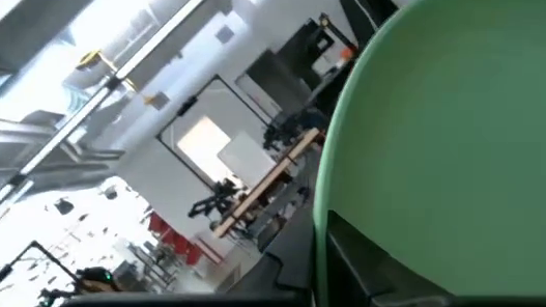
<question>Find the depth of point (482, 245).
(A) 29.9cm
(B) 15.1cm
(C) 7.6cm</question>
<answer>(B) 15.1cm</answer>
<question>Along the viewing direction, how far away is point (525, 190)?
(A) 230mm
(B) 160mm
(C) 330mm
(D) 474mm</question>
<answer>(B) 160mm</answer>
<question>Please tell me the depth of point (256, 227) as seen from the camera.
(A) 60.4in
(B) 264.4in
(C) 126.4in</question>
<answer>(C) 126.4in</answer>
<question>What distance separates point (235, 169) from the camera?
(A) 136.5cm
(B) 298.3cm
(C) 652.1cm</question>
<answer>(B) 298.3cm</answer>
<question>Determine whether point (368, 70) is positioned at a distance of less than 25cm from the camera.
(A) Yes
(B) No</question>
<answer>(A) Yes</answer>
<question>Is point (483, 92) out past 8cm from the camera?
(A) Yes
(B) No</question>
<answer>(A) Yes</answer>
